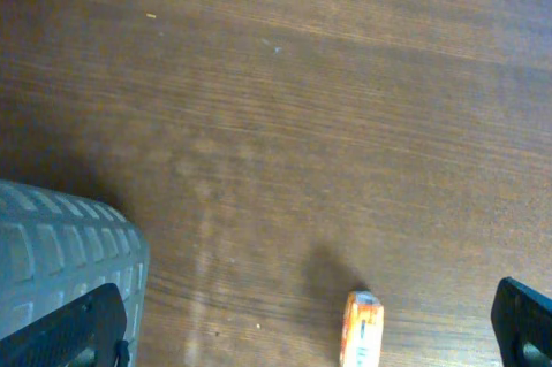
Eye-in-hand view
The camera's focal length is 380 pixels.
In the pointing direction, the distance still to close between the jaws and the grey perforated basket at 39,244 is 6.4 cm.
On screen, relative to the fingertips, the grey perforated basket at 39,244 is higher.
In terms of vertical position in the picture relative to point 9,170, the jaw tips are further down.
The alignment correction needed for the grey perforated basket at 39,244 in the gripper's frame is 12.1 cm left and 3.1 cm down.
